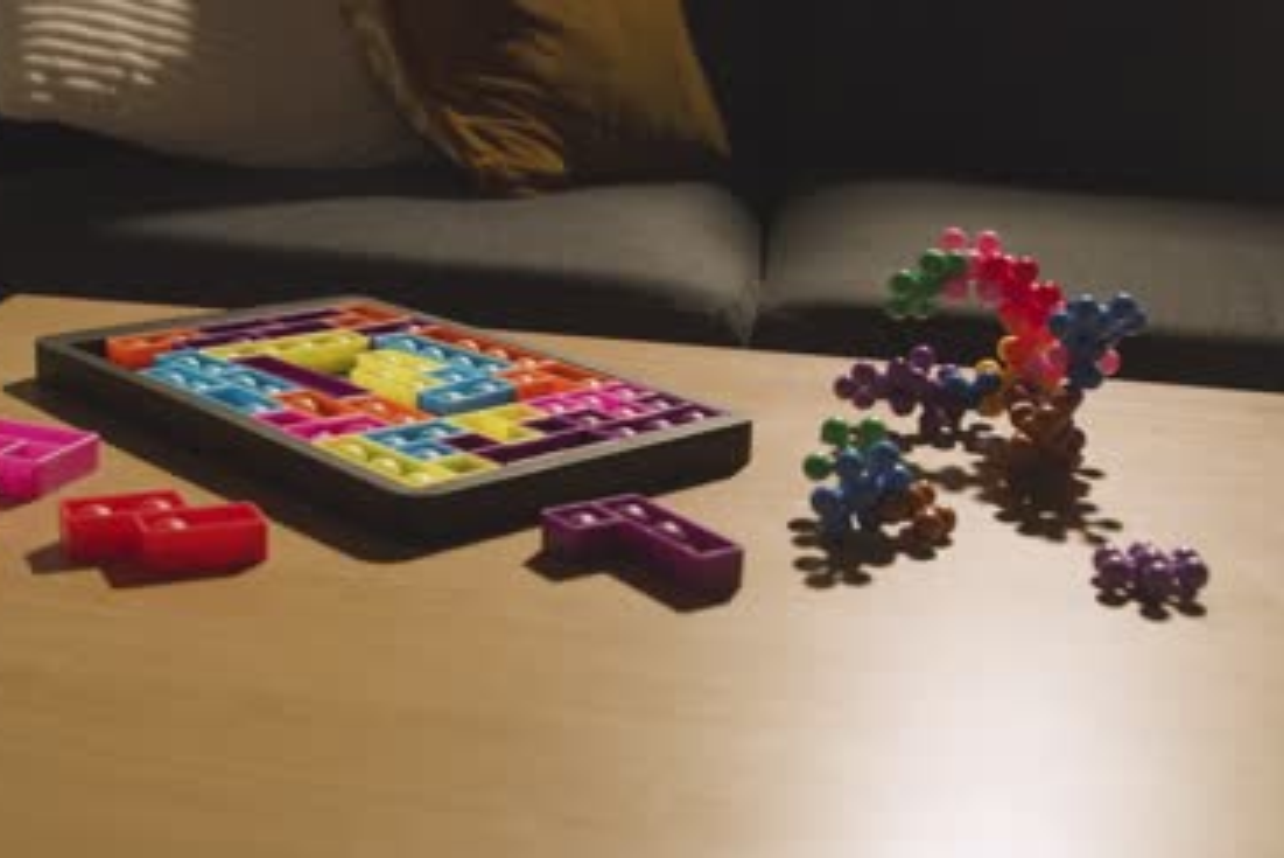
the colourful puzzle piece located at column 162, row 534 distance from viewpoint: 84.3 cm
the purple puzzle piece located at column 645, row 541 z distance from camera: 87.0 cm
